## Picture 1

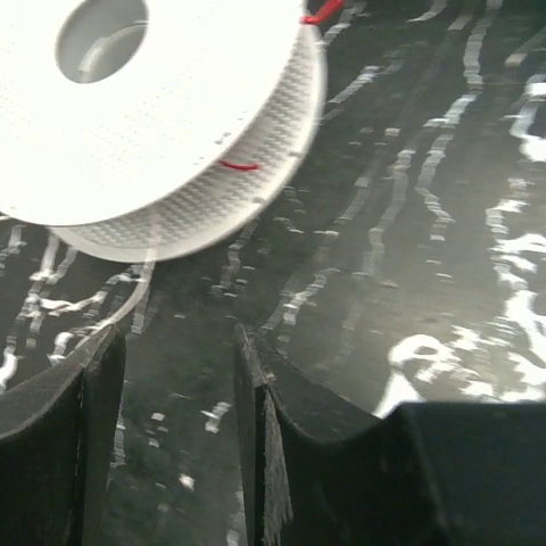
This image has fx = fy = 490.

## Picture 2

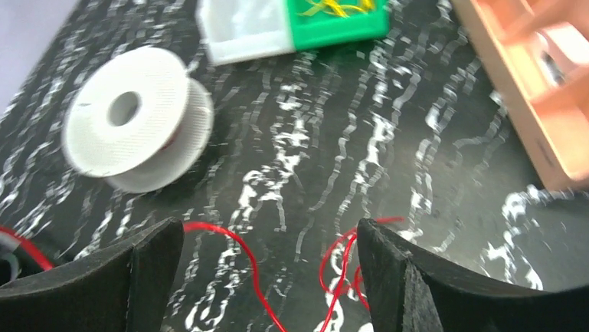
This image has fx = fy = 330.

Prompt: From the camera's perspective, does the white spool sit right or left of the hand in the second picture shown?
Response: Left.

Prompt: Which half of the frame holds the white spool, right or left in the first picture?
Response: Left.

